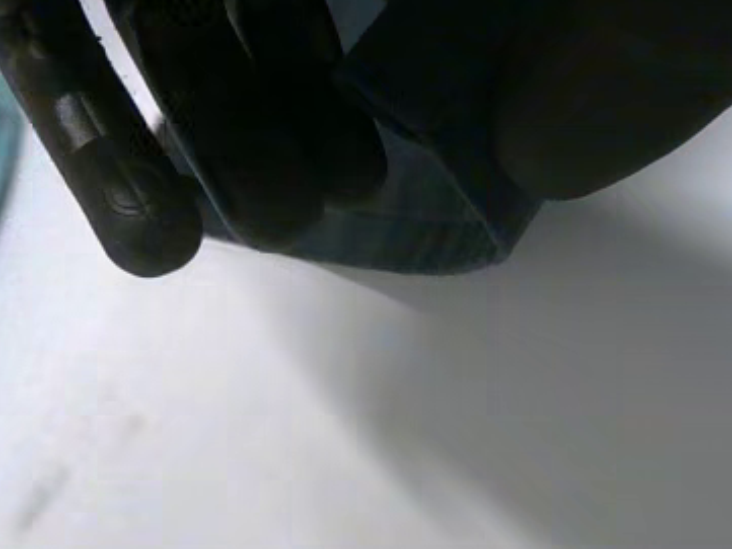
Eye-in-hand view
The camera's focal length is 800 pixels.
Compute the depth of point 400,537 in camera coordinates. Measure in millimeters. 194 mm
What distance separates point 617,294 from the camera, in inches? 7.4 in
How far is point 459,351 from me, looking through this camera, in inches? 8.2 in
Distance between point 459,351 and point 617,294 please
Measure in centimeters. 4.3 cm
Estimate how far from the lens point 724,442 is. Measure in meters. 0.161 m
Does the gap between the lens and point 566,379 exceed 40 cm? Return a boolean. False
